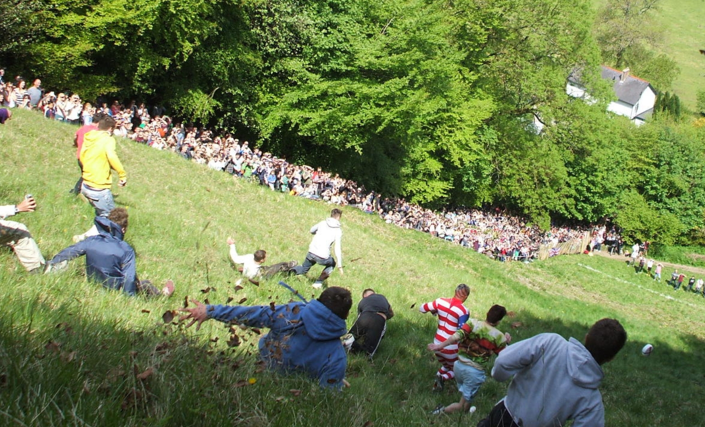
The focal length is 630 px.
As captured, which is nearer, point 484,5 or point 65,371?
point 65,371

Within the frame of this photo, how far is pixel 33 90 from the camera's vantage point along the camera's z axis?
21.6m

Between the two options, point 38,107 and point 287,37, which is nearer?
point 38,107

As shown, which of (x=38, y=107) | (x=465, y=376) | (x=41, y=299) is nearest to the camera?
(x=41, y=299)

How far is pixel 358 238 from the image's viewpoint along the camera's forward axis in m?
22.2

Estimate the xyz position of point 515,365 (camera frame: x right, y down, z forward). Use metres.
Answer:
(1.14, 1.06, 4.42)

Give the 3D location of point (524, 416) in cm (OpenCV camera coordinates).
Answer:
(121, 143, 446)

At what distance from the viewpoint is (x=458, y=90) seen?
36.0 meters

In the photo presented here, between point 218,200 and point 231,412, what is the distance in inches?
598

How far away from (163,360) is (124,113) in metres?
23.0

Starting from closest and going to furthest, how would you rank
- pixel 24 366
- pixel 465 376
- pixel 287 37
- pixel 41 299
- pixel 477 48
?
pixel 24 366
pixel 41 299
pixel 465 376
pixel 287 37
pixel 477 48

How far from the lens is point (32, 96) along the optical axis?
70.8 feet

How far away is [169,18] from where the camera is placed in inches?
1079

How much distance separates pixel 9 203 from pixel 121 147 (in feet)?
29.8

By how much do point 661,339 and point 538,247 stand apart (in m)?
18.0

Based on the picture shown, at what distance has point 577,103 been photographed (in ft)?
136

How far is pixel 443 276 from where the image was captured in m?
20.7

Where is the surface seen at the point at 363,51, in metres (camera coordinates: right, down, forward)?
(0.56, -8.48, 32.83)

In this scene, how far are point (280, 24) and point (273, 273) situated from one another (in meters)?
23.3

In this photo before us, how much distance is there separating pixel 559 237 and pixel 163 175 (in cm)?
3804

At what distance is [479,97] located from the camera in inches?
1531

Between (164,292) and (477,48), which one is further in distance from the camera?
(477,48)

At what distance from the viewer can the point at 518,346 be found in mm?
4442
